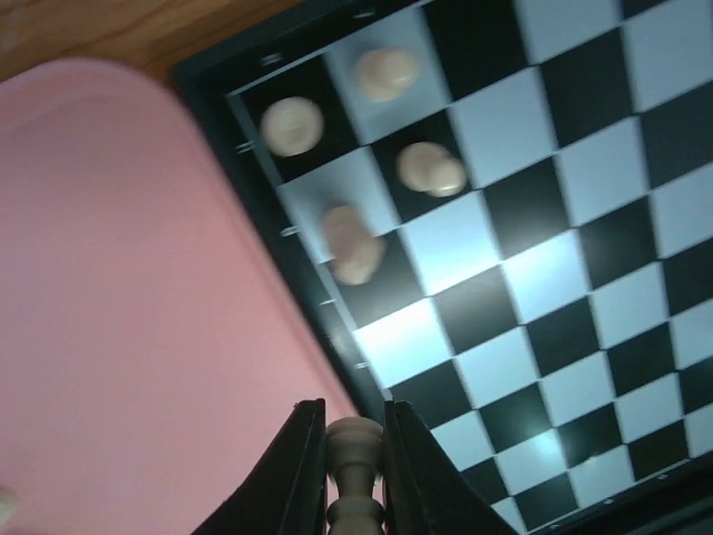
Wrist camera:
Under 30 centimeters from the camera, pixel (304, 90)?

yep

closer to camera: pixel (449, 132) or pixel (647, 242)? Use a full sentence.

In the depth comparison of pixel (449, 132) and pixel (647, 242), the closer one is pixel (449, 132).

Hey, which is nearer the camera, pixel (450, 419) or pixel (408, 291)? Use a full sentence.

Checking pixel (450, 419) against pixel (408, 291), the one with less depth is pixel (408, 291).

